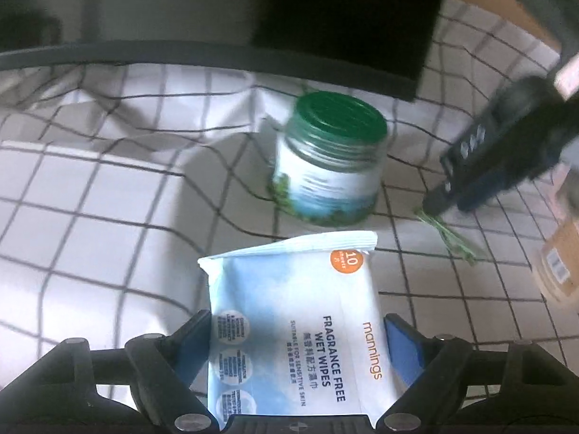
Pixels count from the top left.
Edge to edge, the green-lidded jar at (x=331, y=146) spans 7.0 cm.
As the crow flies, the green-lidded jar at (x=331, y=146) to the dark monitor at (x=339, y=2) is 10.4 cm.
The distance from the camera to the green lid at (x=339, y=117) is 21.8 cm.
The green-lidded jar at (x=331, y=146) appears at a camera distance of 20.7 cm.
